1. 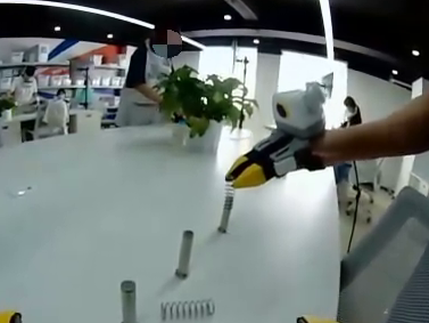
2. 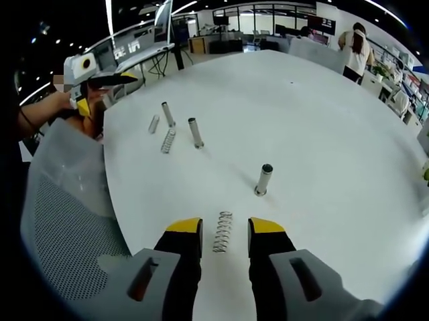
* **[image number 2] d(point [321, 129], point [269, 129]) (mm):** 125
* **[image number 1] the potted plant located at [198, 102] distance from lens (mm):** 861
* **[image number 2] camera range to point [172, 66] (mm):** 2920
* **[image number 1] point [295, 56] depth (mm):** 4872
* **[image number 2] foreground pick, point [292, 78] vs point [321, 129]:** point [321, 129]
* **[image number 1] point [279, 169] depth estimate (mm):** 333
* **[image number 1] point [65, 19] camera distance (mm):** 3775
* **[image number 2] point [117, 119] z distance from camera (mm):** 371
